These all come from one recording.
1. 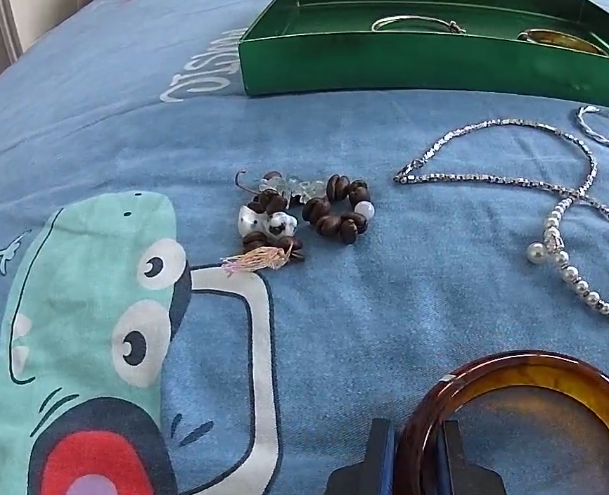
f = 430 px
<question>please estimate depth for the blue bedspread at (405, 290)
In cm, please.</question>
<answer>14.3</answer>
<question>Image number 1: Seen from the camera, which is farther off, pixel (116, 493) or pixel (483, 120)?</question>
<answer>pixel (483, 120)</answer>
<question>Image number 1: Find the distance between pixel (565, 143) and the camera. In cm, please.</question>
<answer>18.5</answer>
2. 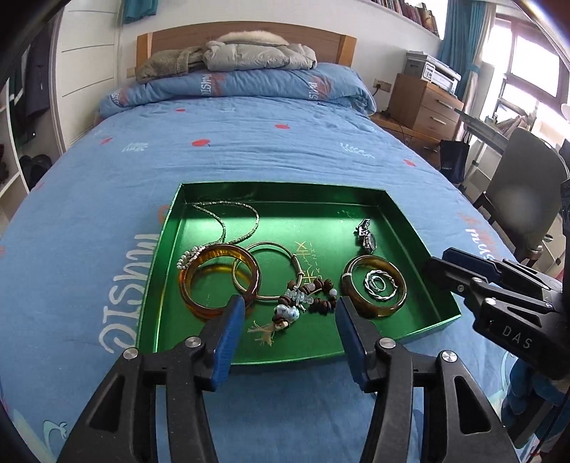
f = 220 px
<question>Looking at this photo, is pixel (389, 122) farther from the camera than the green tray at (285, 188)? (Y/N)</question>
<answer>Y</answer>
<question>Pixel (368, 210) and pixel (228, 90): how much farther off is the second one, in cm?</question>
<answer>52.3</answer>
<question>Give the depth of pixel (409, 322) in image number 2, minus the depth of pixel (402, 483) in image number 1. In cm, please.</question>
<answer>9.8</answer>
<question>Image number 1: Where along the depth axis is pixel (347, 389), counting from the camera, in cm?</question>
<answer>12.4</answer>
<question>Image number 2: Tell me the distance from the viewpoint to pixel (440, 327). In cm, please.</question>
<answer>17.5</answer>
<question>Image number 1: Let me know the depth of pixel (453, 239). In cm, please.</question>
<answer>15.3</answer>
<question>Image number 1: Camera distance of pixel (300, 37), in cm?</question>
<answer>21.6</answer>
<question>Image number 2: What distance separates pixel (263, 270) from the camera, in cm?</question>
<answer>21.9</answer>
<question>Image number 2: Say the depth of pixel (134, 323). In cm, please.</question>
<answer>15.4</answer>
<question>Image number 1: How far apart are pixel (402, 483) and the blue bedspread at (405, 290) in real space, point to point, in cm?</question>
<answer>6.5</answer>
